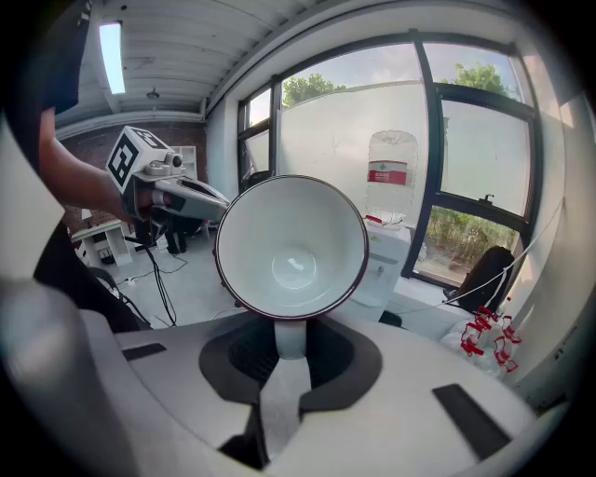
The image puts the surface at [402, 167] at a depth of 19.5 inches.
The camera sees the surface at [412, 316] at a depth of 31.0 inches.
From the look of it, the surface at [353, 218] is 3.4 inches from the camera.
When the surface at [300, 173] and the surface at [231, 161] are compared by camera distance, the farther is the surface at [231, 161].
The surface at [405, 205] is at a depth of 22.0 inches.
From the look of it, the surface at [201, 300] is 47.7 inches from the camera.
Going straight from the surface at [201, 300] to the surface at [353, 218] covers 65.5 inches.
